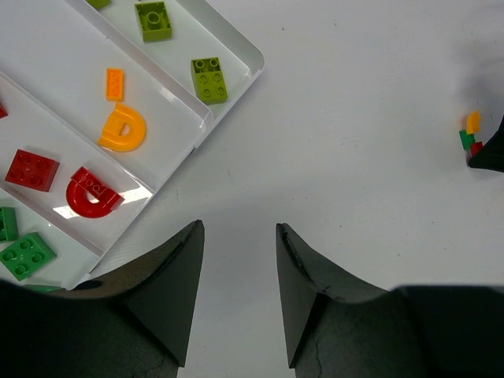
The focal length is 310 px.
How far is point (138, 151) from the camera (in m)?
0.334
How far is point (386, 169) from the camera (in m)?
0.432
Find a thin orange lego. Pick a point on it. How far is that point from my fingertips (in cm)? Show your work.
Where the fingertips would meet: pixel (238, 227), depth ≈ 14.9 cm
Thin orange lego: pixel (114, 90), depth ≈ 32.4 cm
Ahead = object depth − fingertip depth = 32.4 − 14.9 = 17.5 cm
Right of the fingertips ≈ -13.8 cm
Down from the fingertips ≈ -12.4 cm
Distance = √(ahead² + right² + down²) = √(17.5² + (-13.8)² + (-12.4)²) = 25.5 cm
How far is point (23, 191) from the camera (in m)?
0.300
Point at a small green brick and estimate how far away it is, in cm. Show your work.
Location: (153, 17)
Edge pixels: (139, 23), (168, 17)
Size in the image = √((168 − 139)² + (23 − 17)²) = 30 px
Actual size ≈ 3.3 cm
Distance from the camera = focal length × actual size ÷ size in the image = 310 × 3.3 ÷ 30 = 34.1 cm
